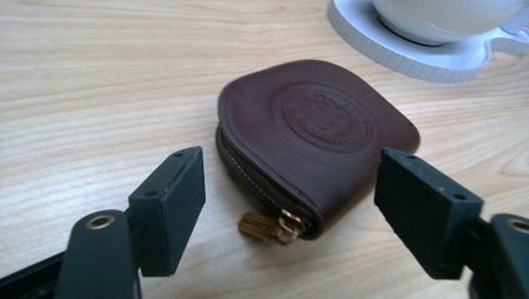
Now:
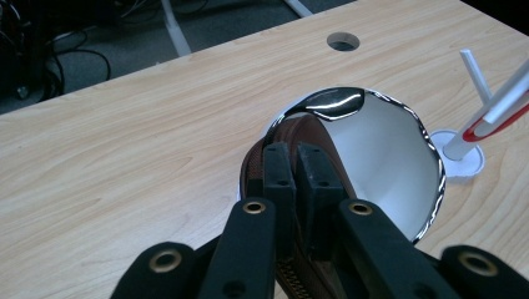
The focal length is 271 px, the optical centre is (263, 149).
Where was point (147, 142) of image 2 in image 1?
out of view
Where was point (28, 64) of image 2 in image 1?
out of view
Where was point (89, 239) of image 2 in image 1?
out of view
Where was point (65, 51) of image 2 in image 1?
out of view
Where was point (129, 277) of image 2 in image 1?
on the gripper
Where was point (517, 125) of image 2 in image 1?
out of view
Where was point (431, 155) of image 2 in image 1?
out of view
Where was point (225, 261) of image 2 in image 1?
on the gripper
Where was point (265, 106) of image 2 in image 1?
out of view
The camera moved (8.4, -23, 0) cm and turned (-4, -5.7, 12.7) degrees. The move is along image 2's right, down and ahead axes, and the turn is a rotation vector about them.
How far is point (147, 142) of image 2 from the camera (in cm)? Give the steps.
Same point in image 1: out of view, so can't triangulate
Depth by eye ≈ 30.7 cm
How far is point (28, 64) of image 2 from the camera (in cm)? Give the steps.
Same point in image 1: out of view, so can't triangulate
Depth by eye ≈ 124.4 cm
